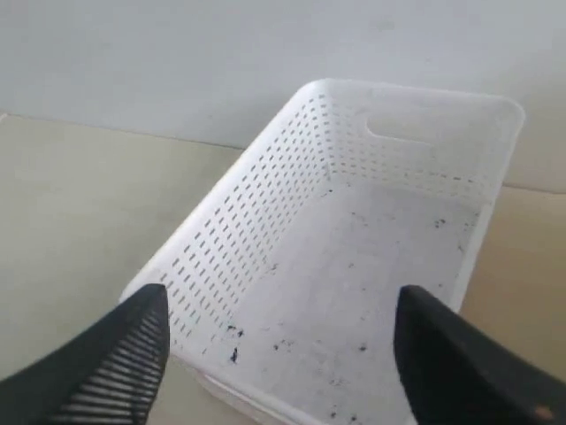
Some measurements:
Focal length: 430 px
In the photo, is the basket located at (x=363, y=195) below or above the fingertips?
above

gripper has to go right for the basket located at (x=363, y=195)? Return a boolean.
true

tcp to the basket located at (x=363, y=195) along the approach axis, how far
22.8 centimetres

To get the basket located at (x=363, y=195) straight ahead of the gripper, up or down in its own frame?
down

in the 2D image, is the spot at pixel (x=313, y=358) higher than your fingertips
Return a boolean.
false

